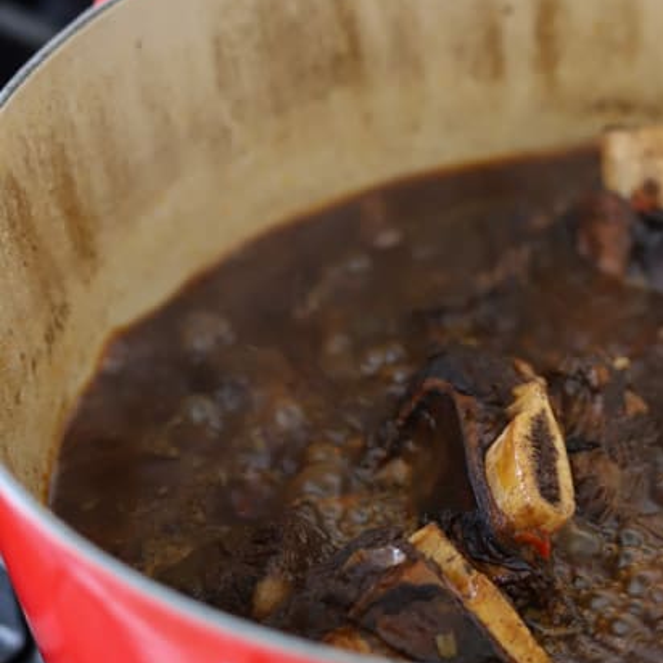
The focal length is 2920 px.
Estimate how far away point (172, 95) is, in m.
0.727
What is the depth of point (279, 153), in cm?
75.8
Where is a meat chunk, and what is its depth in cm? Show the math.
Position in the image: (409, 605)
Edges: (261, 583), (544, 652)
Size in the image = sqrt((544 - 261)^2 + (652 - 583)^2) = 291 px
Actual size ≈ 6.0 cm
Distance = focal length * actual size / size in the image = 2920 * 6.0 / 291 = 60.2 cm
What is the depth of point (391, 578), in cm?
59.6
